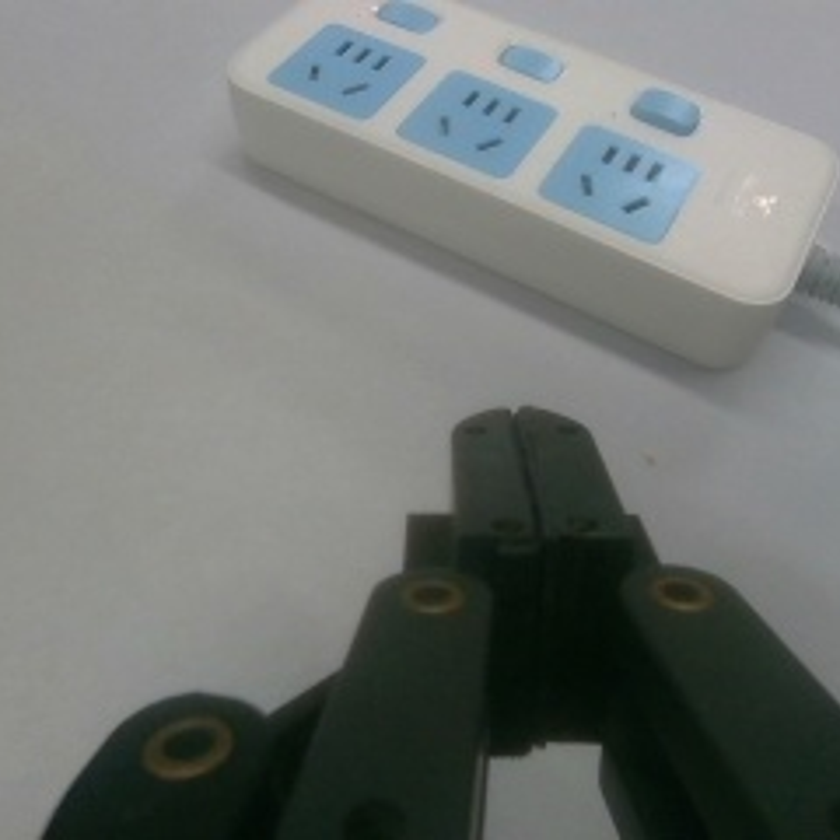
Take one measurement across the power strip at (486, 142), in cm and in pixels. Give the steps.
True size ≈ 16.4 cm
Edges: (247, 47), (799, 268)
Size in the image = sqrt((799 - 247)^2 + (268 - 47)^2) = 595 px
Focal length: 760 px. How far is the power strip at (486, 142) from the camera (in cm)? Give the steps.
Depth = focal length * true size / size in the image = 760 * 16.4 / 595 = 20.9 cm
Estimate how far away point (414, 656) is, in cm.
6.4
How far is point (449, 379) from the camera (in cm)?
19.9
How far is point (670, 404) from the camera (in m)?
0.199
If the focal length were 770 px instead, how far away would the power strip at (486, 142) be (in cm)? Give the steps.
Depth = focal length * true size / size in the image = 770 * 16.4 / 595 = 21.2 cm
